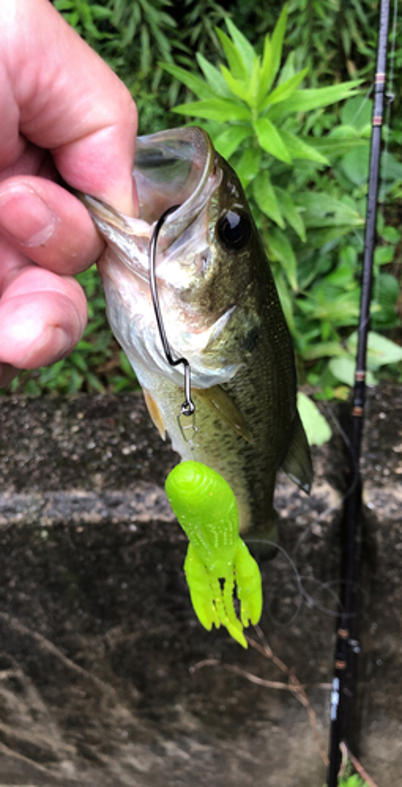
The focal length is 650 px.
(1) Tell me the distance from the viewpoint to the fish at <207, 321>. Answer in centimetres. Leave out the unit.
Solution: 19.6
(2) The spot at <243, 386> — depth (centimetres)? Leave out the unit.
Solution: 21.6
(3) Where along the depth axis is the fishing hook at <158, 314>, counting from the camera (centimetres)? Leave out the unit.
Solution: 17.9
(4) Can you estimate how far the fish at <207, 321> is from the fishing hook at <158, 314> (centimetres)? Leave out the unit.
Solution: 2.2
